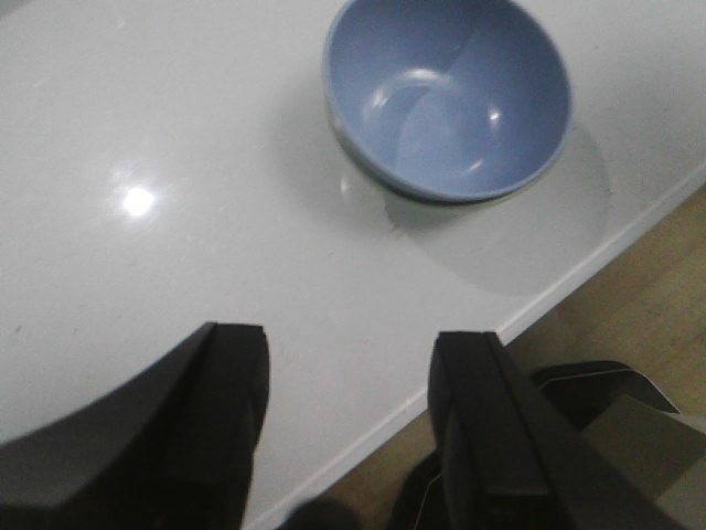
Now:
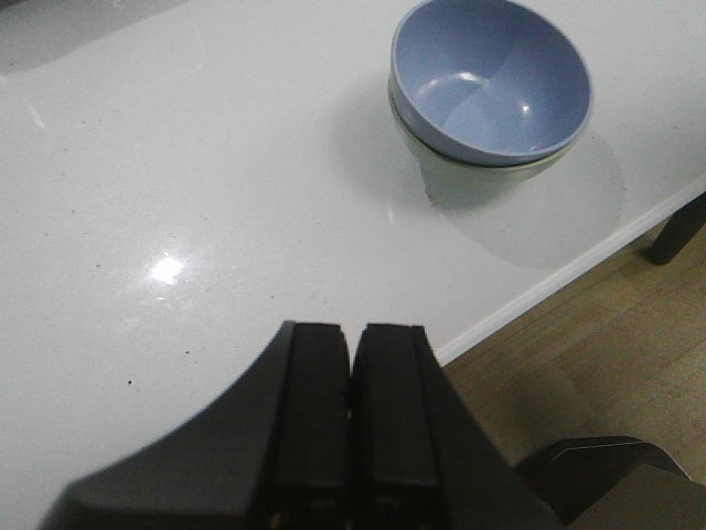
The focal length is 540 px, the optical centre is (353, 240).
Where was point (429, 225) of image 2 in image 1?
[391, 256]
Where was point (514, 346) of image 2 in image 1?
hidden
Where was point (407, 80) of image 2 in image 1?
[351, 88]
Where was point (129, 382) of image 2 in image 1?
hidden
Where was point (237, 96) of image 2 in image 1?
[155, 106]
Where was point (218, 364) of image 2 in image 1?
hidden
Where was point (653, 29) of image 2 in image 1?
out of view
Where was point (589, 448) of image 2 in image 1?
[572, 378]
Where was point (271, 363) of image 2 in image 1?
on the gripper
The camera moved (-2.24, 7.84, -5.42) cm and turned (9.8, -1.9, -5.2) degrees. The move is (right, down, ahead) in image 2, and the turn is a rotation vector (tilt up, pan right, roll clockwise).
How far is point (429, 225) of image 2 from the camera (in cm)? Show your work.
Match in image 1: (391, 256)
Lens distortion: small
With the camera's turn undone = (391, 256) rotated by (-9.8, 1.9, 5.2) degrees = (404, 354)
Parallax in y = 354 - 225 = 129 px
Pixels from centre = 354 - 240 = 114 px
Depth = (focal length * move down - pixels from centre * move ahead) / parallax = (540 * 7.84 - 114 * (-5.42)) / 129 = (4233.6 - (-617.88)) / 129 = 4851.48 / 129 = 37.6 cm
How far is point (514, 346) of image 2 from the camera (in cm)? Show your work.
Match in image 1: hidden, so can't triangulate
Estimated depth ≈ 113.7 cm
